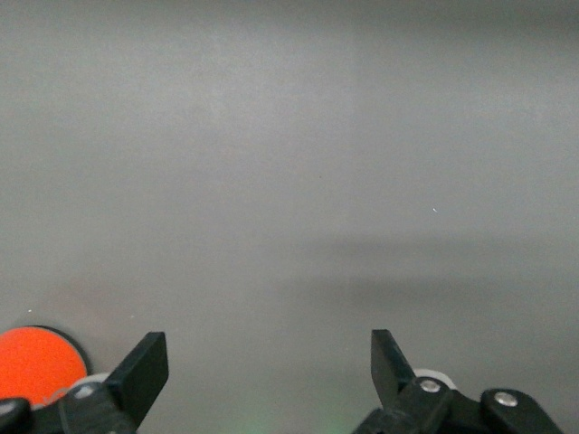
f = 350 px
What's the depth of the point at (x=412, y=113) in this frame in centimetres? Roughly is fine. About 54 centimetres
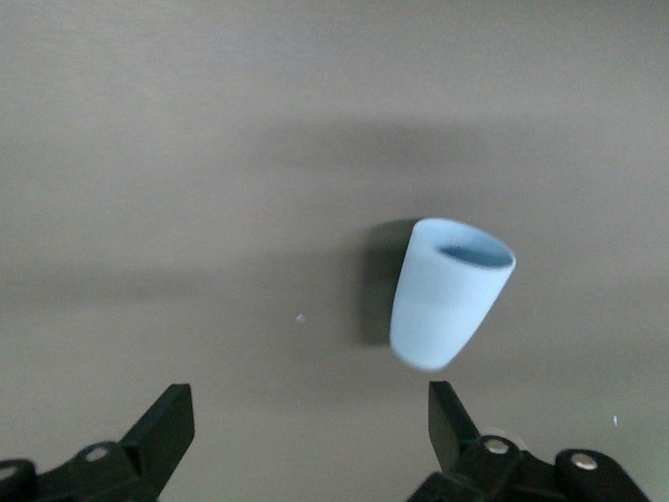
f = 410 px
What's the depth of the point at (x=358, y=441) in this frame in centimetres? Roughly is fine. About 42 centimetres
